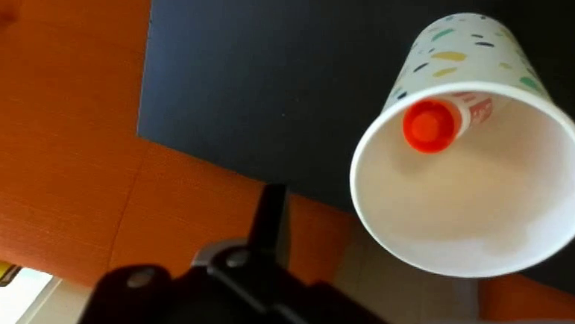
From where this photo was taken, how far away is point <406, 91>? roughly 7.7 inches
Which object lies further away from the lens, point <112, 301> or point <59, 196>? point <59, 196>
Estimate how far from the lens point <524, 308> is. roughly 21.8 inches
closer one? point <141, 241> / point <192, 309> point <192, 309>
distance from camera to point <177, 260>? roughly 20.0 inches
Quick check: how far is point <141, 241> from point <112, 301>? roughly 16.5 inches
